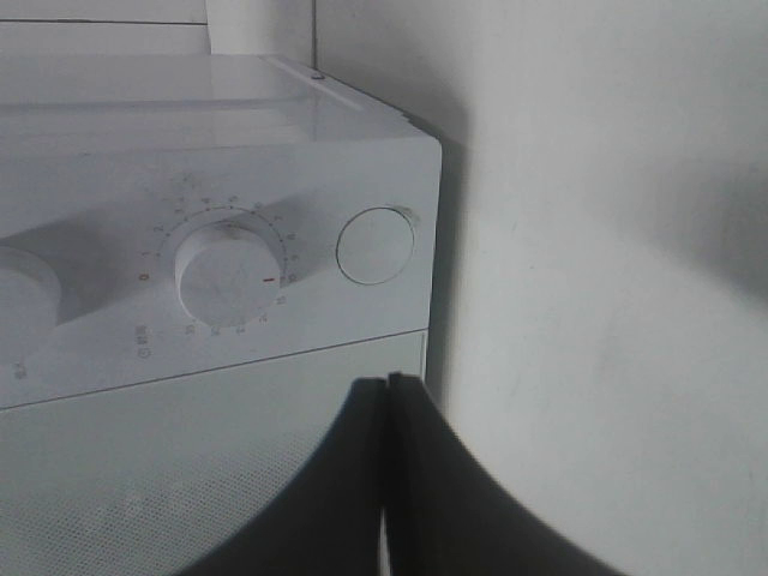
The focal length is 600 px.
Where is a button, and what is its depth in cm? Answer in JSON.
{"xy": [375, 246], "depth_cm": 25.4}
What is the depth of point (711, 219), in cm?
15.2
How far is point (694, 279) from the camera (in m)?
0.159
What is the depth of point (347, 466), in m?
0.083
